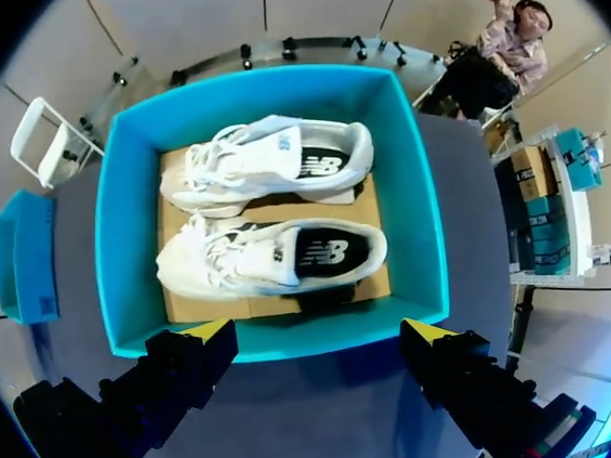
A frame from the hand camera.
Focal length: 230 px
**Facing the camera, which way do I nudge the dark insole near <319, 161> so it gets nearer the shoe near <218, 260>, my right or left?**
right

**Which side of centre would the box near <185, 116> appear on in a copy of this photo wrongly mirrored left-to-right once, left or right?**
right

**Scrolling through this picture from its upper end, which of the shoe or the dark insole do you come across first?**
the dark insole

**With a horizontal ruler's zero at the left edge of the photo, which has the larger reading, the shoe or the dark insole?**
the dark insole

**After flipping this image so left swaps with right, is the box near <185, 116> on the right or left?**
right

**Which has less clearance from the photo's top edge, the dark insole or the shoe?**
the dark insole

